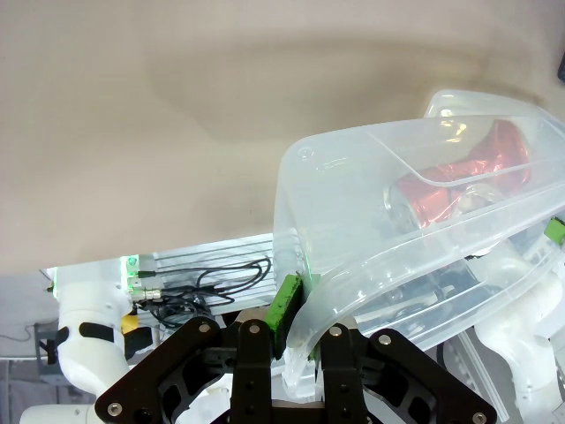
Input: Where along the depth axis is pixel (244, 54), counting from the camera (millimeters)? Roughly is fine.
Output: 236 mm
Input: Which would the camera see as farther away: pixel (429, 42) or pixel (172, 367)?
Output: pixel (429, 42)
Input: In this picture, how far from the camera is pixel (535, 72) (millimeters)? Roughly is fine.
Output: 330 mm
